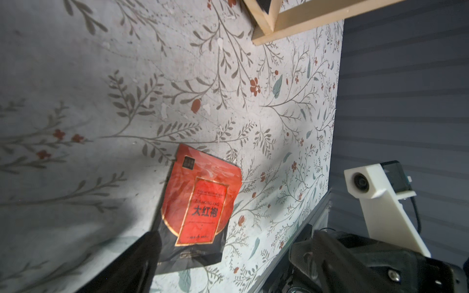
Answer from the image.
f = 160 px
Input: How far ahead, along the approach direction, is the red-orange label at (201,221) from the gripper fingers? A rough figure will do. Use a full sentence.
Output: In the pointing direction, the distance still to close between the jaws and the red-orange label at (201,221) is 35 mm.
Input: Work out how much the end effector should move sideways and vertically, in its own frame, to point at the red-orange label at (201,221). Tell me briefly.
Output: It's 28 mm left and 28 mm down.
